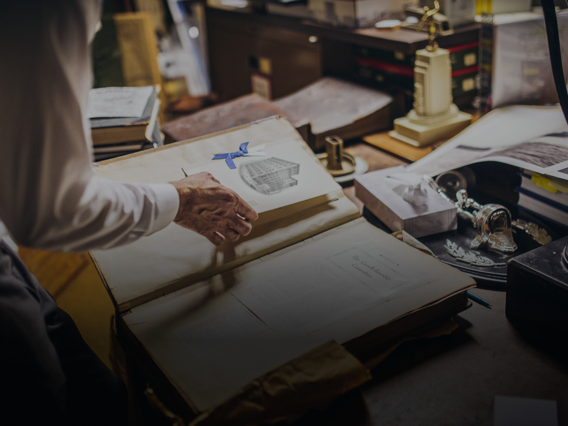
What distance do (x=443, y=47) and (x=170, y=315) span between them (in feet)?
3.90

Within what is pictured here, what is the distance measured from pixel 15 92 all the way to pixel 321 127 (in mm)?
1068

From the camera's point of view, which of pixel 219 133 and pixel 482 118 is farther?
pixel 482 118

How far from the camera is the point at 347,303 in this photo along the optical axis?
2.25 feet

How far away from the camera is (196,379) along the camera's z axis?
0.58 m

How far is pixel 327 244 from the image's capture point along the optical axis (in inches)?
33.0

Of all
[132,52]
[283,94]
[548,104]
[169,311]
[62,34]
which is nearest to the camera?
[62,34]

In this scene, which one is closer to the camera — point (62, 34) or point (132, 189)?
point (62, 34)

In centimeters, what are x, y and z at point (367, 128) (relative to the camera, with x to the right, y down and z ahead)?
(27, -27, 152)

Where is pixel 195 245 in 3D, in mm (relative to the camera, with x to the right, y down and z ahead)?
(-151, 55, 808)

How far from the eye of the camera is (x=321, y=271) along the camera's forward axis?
766mm

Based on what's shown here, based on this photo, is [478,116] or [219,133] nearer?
[219,133]

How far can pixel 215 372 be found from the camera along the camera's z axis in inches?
23.2

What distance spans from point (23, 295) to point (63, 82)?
0.31 m

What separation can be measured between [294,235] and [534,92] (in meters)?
0.90

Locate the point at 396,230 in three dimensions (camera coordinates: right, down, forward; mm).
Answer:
(217, 34, 924)

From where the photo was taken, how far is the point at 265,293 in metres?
0.73

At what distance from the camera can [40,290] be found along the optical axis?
2.36 ft

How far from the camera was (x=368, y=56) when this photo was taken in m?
1.77

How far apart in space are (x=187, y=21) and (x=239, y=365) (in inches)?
128

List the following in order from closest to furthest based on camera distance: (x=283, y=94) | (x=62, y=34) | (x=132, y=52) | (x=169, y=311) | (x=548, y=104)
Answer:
(x=62, y=34)
(x=169, y=311)
(x=548, y=104)
(x=283, y=94)
(x=132, y=52)

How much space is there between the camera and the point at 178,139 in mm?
1447

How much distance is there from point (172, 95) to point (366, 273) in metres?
2.95
